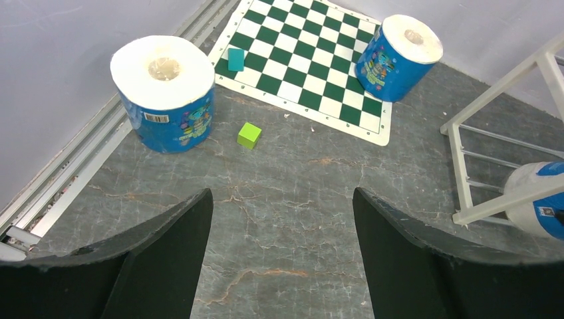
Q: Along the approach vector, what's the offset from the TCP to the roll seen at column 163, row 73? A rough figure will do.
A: 0.20 meters
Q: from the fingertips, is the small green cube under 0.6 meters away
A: yes
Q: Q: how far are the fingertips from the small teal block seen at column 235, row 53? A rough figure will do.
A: 0.39 meters
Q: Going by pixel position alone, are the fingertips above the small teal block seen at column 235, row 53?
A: no
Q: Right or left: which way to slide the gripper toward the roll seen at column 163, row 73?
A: left
